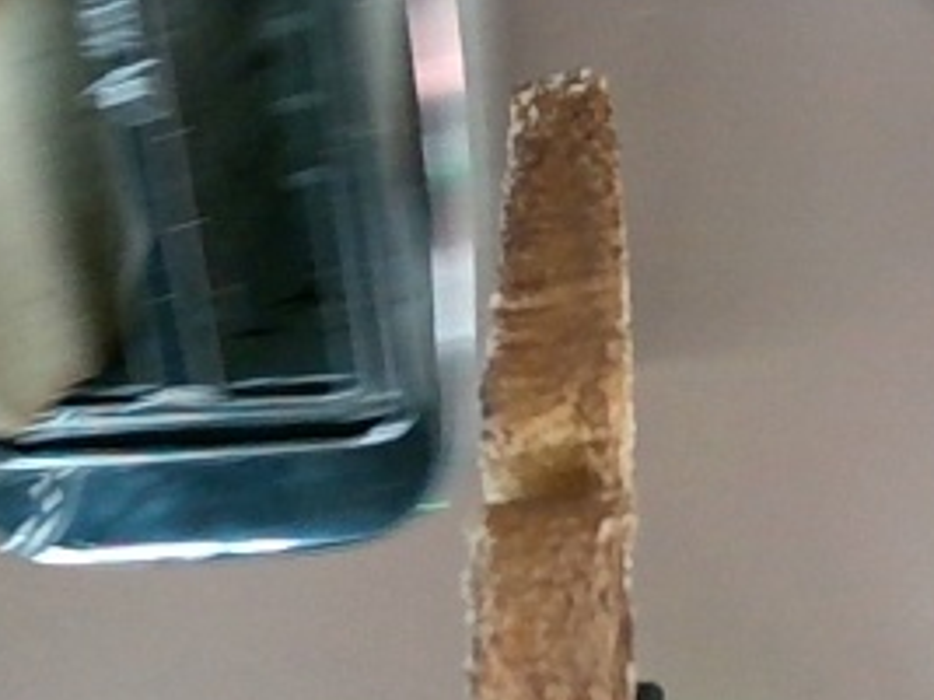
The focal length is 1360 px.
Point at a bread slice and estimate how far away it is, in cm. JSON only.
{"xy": [557, 449], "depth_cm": 13.5}
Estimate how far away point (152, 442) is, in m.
0.355
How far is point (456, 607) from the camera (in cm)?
61.4
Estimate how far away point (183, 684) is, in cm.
62.1
